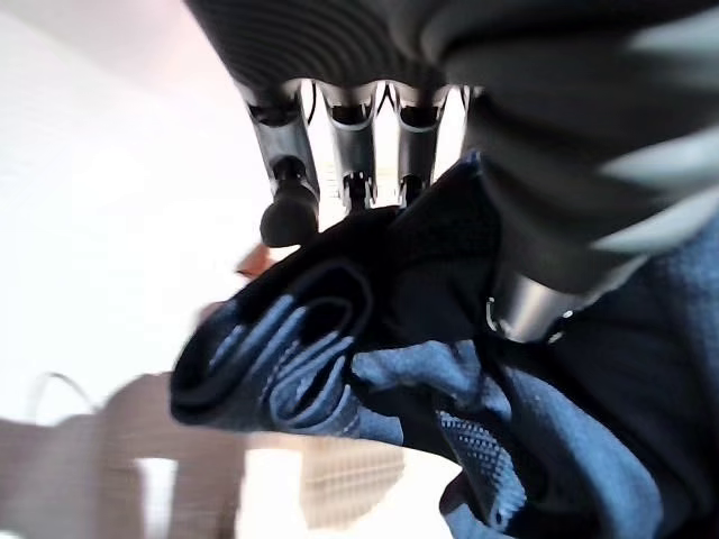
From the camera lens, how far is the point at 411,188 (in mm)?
158

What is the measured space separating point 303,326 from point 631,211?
86 millimetres

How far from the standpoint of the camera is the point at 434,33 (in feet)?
0.195

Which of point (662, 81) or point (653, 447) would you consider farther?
point (653, 447)

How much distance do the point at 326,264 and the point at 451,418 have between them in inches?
2.76

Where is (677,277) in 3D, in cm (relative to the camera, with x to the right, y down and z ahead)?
(7.5, -0.3, 8.5)

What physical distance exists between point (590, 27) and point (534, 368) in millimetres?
92

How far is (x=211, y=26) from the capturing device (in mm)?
77

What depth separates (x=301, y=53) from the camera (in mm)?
81

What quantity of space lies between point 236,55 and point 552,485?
5.96 inches

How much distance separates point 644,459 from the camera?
4.11 inches

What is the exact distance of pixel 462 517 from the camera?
0.137 metres

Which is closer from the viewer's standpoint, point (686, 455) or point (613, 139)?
point (613, 139)

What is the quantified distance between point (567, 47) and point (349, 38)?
47mm

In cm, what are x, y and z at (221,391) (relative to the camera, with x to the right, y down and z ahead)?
(-4.3, 3.0, 10.4)

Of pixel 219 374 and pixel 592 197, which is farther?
pixel 219 374

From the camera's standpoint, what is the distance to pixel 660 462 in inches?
4.06

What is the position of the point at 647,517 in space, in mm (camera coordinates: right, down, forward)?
(81, 66, 101)

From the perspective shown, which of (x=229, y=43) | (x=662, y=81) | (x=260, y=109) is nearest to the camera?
(x=662, y=81)

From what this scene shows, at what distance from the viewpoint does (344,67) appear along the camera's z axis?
84 millimetres

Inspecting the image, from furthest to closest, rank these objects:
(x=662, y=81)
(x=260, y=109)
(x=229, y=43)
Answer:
(x=260, y=109)
(x=229, y=43)
(x=662, y=81)

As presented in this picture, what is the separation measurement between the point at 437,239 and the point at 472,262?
1.2cm

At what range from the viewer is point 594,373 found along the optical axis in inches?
4.16
